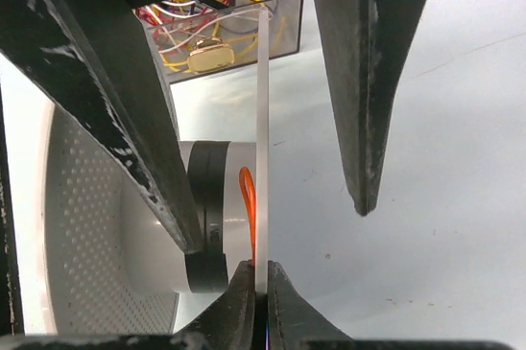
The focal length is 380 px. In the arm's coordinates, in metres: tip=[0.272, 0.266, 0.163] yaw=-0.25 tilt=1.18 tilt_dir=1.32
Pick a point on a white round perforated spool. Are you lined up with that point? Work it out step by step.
White round perforated spool: at (95, 299)
Where the gripper would land if it went straight down: (262, 270)
Offset right in the picture ≈ -0.060 m
Offset up in the picture ≈ -0.013 m
Picture right, in the arm's axes = (cos(yaw), sin(yaw)) = (cos(-0.25), sin(-0.25)) = (0.969, -0.247)
Picture up, in the arm's axes = (-sin(yaw), cos(yaw)) = (0.247, 0.969)
Move = offset right × picture right + offset up × picture up = -0.060 × (0.969, -0.247) + (-0.013) × (0.247, 0.969) = (-0.061, 0.002) m
Goal = tip + move = (0.272, 0.266) + (-0.061, 0.002) = (0.211, 0.268) m
Length of the move = √((-0.061)² + 0.002²) = 0.061 m
Lined up (within 0.02 m)? 0.061 ≥ 0.02, so no
